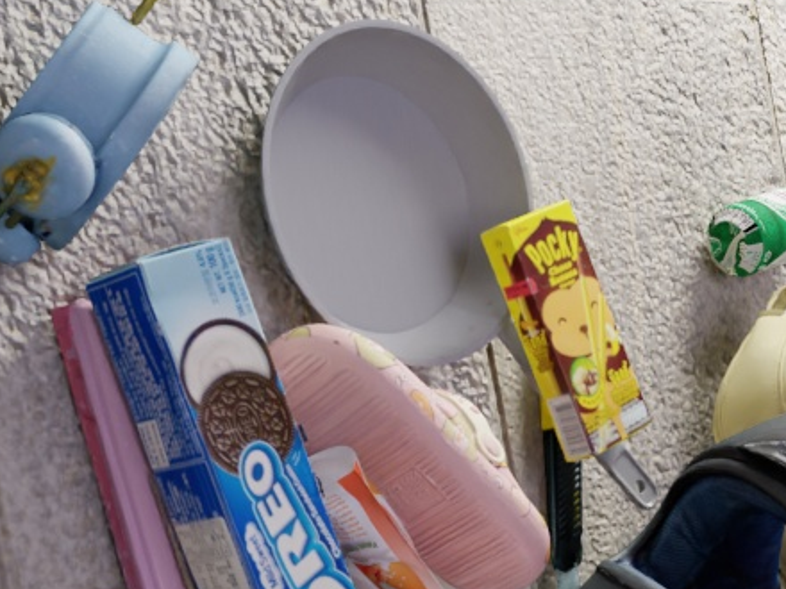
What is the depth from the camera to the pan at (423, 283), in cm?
98.6
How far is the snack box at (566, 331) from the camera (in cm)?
99.2
